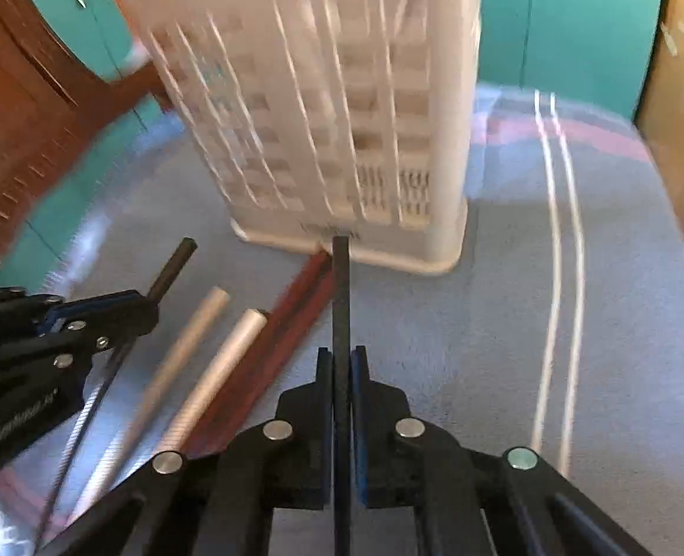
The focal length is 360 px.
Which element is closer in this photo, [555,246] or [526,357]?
[526,357]

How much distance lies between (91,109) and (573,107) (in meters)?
0.368

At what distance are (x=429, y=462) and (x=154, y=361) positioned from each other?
0.152 m

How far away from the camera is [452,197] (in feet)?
0.446

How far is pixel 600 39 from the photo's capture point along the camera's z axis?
0.701 metres

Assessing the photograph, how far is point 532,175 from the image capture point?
0.192 meters

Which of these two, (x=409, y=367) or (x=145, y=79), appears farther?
(x=145, y=79)

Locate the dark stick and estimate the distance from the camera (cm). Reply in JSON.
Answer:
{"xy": [175, 265], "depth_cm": 16.6}

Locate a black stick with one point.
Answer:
[341,291]

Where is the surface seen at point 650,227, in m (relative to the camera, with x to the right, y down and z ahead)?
(0.179, -0.028, 0.152)

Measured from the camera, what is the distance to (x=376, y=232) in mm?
167

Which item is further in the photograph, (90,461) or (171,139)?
(171,139)

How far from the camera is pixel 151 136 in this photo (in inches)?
10.75

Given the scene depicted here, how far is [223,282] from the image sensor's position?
0.191 m

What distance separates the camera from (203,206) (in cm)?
22.5

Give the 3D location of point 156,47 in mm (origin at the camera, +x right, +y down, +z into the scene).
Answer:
(-78, -96, 114)

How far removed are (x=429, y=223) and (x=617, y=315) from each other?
10.4cm

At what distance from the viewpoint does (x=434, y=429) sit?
0.253ft

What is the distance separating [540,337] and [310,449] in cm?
11.7
